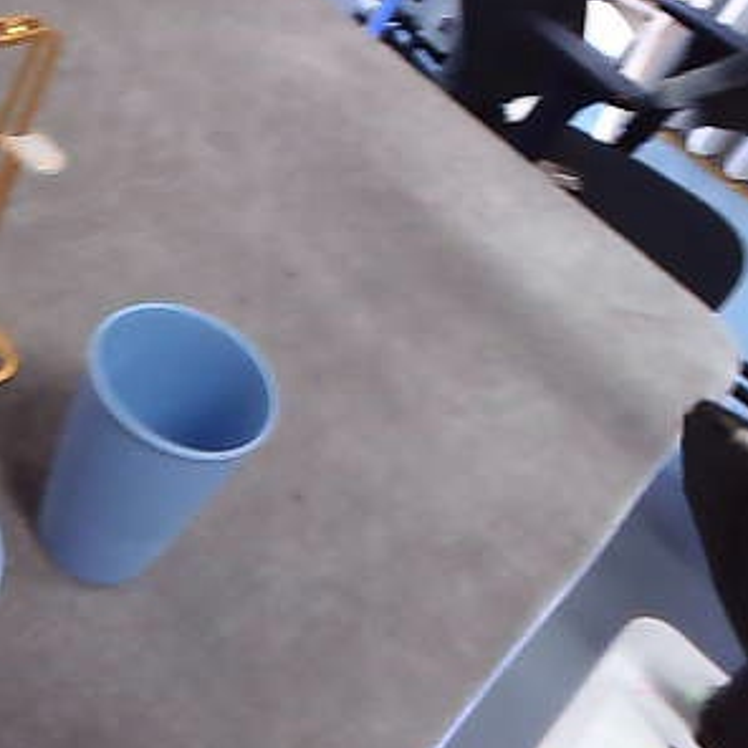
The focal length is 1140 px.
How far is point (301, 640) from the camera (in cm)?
53.0
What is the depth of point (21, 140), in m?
0.488
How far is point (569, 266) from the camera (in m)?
0.924
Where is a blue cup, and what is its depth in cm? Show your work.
Position in the image: (170, 408)
Edge pixels: (117, 583), (203, 313)
Apparent span = √((203 − 117)² + (583 − 313)²) = 283 px
Physical span ≈ 12.4 cm
Distance = focal length × physical span / apparent span = 1140 × 12.4 / 283 = 50.0 cm
